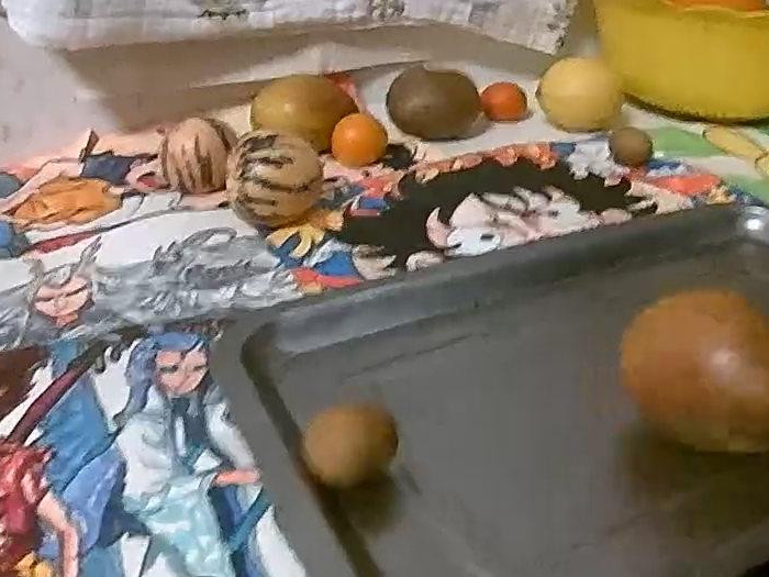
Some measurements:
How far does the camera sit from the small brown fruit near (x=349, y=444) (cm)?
24.5 cm.
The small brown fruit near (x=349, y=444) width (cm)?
3.0 cm.
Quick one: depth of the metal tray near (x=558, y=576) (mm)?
231 mm.
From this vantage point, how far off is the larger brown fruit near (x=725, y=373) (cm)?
24.1 cm.
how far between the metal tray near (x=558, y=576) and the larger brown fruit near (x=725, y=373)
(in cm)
8.0 cm.
